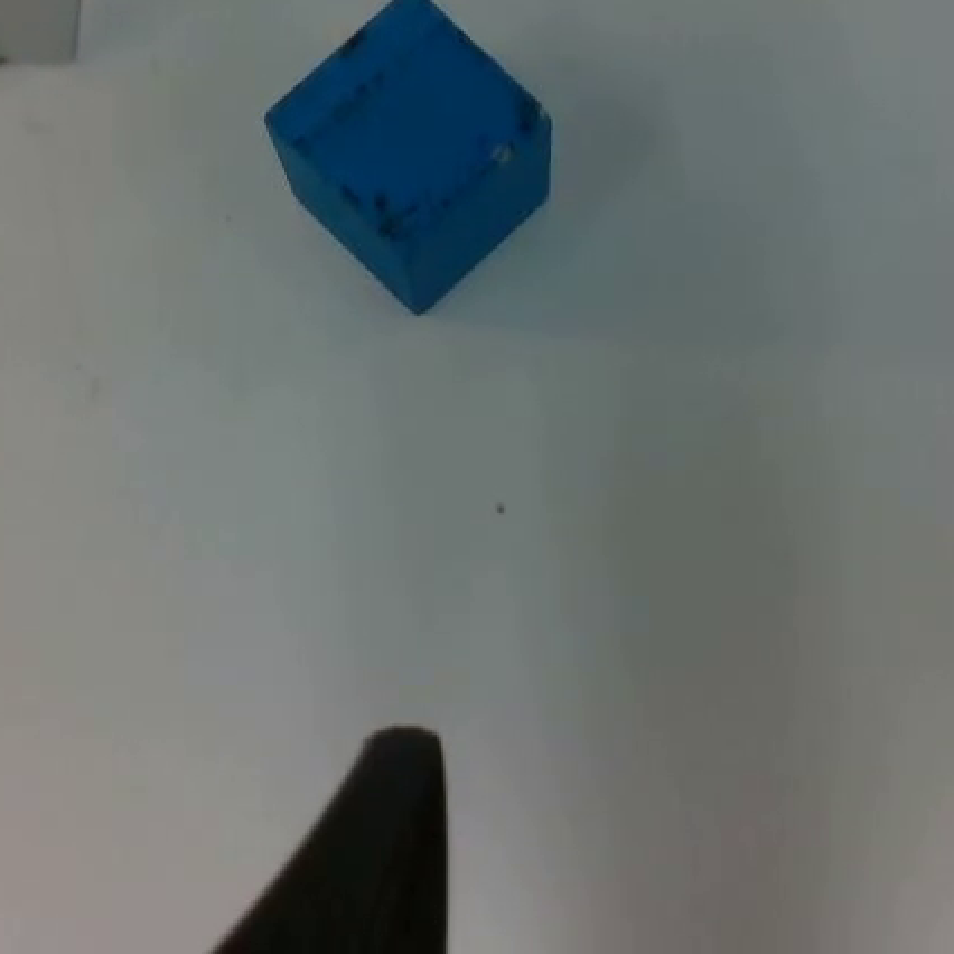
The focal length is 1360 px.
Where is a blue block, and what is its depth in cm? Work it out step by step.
Position in the image: (410, 148)
Endpoints: (327, 59), (504, 237)
Apparent size = sqrt((504 - 327)^2 + (237 - 59)^2) = 251 px
True size: about 6.5 cm
Distance from the camera = focal length * true size / apparent size = 1360 * 6.5 / 251 = 35.2 cm
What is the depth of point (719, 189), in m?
0.370
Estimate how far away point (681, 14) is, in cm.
38.2
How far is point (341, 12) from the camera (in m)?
0.386
